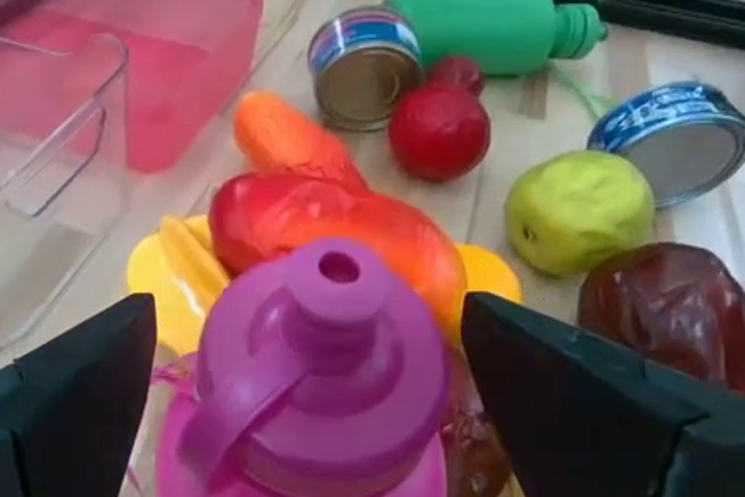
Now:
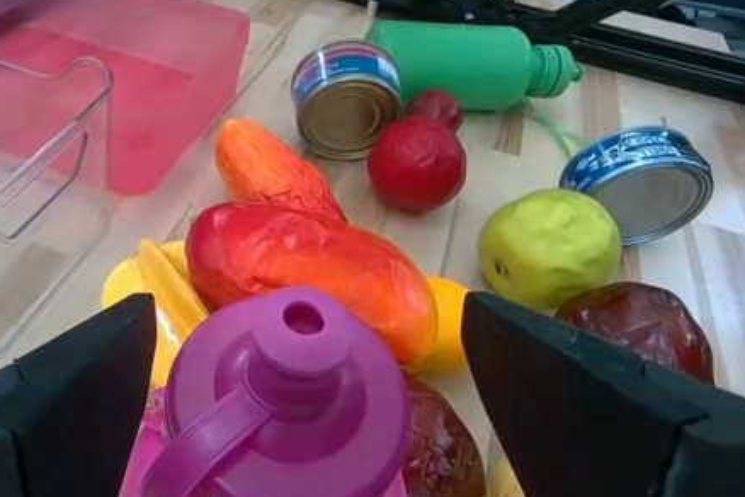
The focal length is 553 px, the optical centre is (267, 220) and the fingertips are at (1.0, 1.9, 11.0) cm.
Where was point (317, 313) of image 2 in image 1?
[354, 263]
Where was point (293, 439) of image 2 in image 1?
[330, 393]
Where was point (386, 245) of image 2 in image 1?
[412, 211]
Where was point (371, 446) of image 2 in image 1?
[410, 401]
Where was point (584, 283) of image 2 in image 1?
[616, 245]
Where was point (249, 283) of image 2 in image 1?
[273, 252]
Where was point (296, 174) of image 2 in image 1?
[317, 144]
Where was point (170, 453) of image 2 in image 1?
[206, 412]
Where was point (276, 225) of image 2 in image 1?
[299, 194]
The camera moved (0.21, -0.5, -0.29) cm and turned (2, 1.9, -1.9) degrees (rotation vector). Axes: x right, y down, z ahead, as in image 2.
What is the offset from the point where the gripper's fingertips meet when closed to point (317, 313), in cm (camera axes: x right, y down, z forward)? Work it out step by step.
Same point in image 1: (354, 263)
Lens distortion: small
With the camera's turn undone = (354, 263) rotated by (-2, -1.9, 1.9) degrees = (334, 285)
Parallax in y = 285 - 313 = -28 px
Pixels from centre = 285 - 220 = 65 px
Depth = (focal length · move down - pixels from centre · move ahead) / parallax = (553 · (-0.5) - 65 · (-0.29)) / (-28) = (-276.5 - (-18.85)) / (-28) = -257.65 / (-28) = 9.2 cm
Right of the camera = (x - centre x) · depth / focal length = (317 - 267) · 9.2 / 553 = 0.8 cm
Down from the camera = (y - centre y) · depth / focal length = (313 - 220) · 9.2 / 553 = 1.5 cm
From the fingertips = (right, down, depth) - fingertips = (0.8, 1.5, 9.2) - (1.0, 1.9, 11.0) = (-0.2, -0.4, -1.8) cm
Is that point where the fingertips would close? yes
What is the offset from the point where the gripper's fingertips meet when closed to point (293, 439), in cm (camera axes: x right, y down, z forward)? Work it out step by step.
Same point in image 1: (330, 393)
Lens distortion: small
With the camera's turn undone = (330, 393) rotated by (-2, -1.9, 1.9) degrees = (306, 416)
Parallax in y = 416 - 439 = -23 px
Pixels from centre = 416 - 220 = 196 px
Depth = (focal length · move down - pixels from centre · move ahead) / parallax = (553 · (-0.5) - 196 · (-0.29)) / (-23) = (-276.5 - (-56.84)) / (-23) = -219.66 / (-23) = 9.6 cm
Right of the camera = (x - centre x) · depth / focal length = (293 - 267) · 9.6 / 553 = 0.5 cm
Down from the camera = (y - centre y) · depth / focal length = (439 - 220) · 9.6 / 553 = 3.8 cm
From the fingertips = (right, down, depth) - fingertips = (0.5, 3.8, 9.6) - (1.0, 1.9, 11.0) = (-0.5, 1.9, -1.4) cm
Is that point where the fingertips would close? maybe
